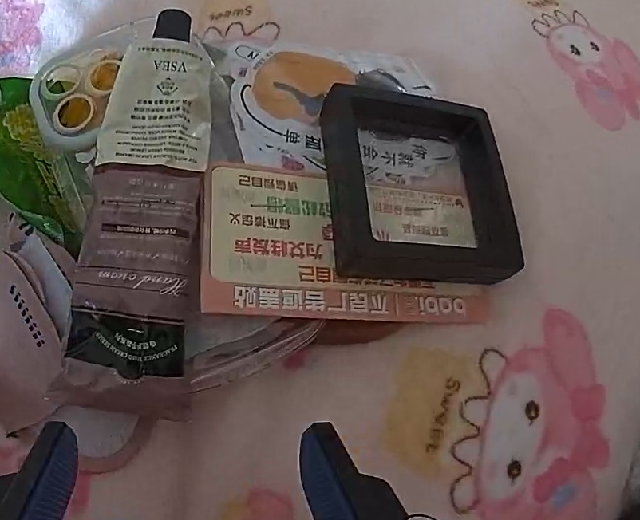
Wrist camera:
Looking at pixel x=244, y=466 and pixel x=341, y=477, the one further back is pixel x=244, y=466.
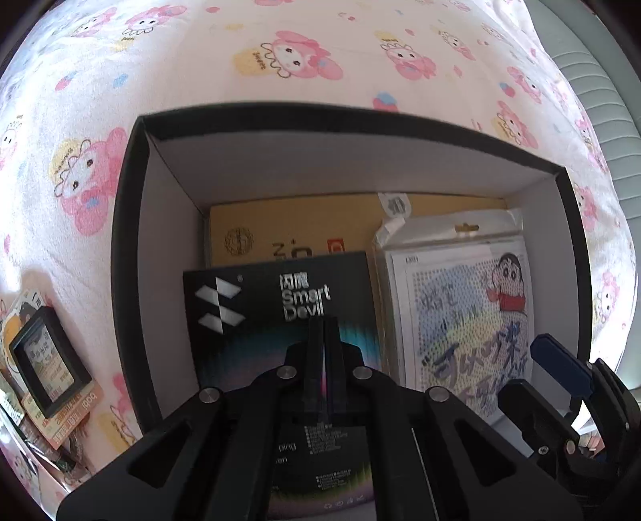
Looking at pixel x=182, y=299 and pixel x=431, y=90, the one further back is pixel x=431, y=90.
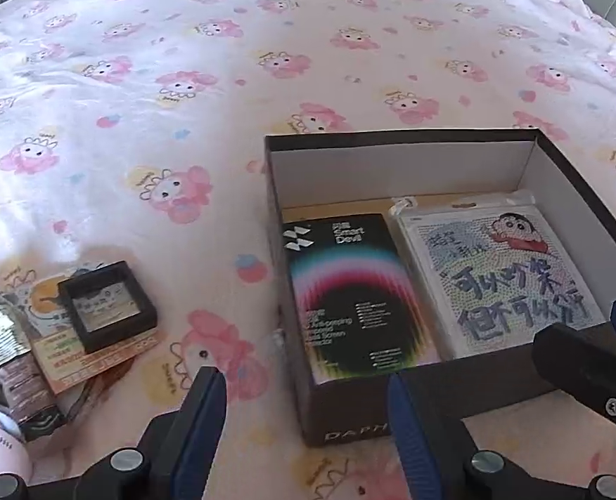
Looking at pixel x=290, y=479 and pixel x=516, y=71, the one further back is pixel x=516, y=71.
